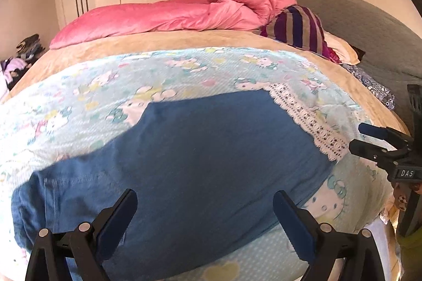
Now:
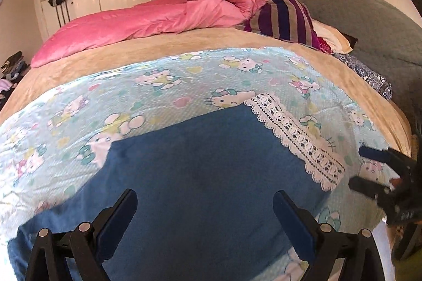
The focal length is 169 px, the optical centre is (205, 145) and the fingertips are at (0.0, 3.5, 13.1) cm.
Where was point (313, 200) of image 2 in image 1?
[321, 167]
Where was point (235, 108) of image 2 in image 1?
[255, 91]
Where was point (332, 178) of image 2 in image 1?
[337, 151]
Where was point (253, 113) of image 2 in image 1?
[270, 97]
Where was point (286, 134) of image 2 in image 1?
[298, 115]
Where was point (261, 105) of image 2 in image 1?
[277, 91]
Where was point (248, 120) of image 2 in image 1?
[267, 101]
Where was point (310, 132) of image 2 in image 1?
[317, 117]
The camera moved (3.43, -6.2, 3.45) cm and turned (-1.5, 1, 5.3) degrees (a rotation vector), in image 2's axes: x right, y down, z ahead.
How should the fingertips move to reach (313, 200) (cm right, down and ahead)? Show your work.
In image 1: (321, 167)
Lens distortion: too large to triangulate
Estimated depth ~ 18.2 cm
Right of the camera ~ 14.3 cm
Down from the camera ~ 7.4 cm
Offset = (right, down, depth) - fingertips = (14.3, 7.4, 18.2) - (0.0, 3.5, 13.1) = (14.3, 3.9, 5.1) cm
Between the fingers? no
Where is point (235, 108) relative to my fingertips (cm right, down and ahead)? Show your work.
In image 1: (255, 91)
Lens distortion: too large to triangulate
Estimated depth ~ 28.4 cm
Right of the camera ~ 5.2 cm
Down from the camera ~ -6.3 cm
Offset = (right, down, depth) - fingertips = (5.2, -6.3, 28.4) - (0.0, 3.5, 13.1) = (5.2, -9.8, 15.3) cm
Between the fingers? no
